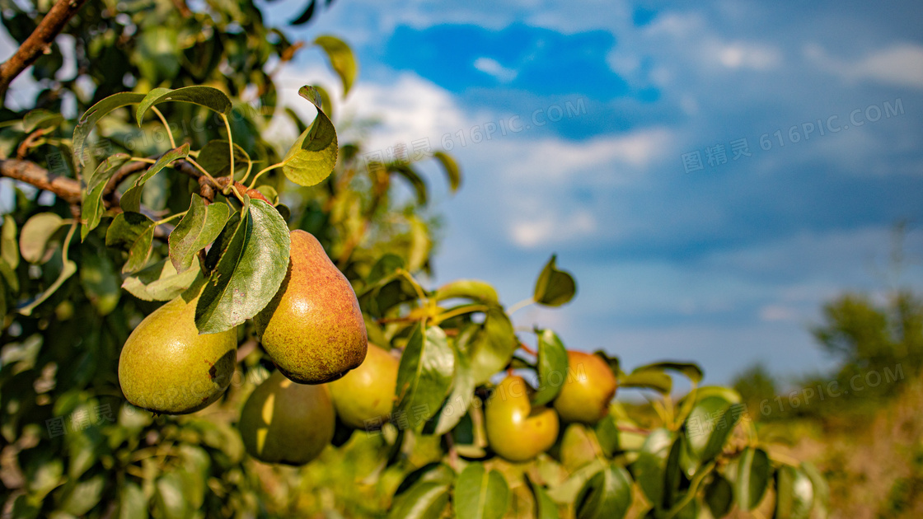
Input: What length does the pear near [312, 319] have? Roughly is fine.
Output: Roughly 87 millimeters.
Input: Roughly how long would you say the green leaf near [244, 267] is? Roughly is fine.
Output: 76 millimeters, roughly.
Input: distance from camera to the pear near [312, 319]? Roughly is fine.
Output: About 376 millimeters from the camera.
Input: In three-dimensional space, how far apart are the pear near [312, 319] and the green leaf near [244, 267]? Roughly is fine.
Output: It's about 47 millimeters.
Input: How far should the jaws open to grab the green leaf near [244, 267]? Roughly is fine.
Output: Around 43 millimeters, I'd say.
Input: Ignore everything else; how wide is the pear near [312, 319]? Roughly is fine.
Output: Best guess: 60 millimeters.
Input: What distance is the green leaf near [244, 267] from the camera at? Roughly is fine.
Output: Around 368 millimeters.
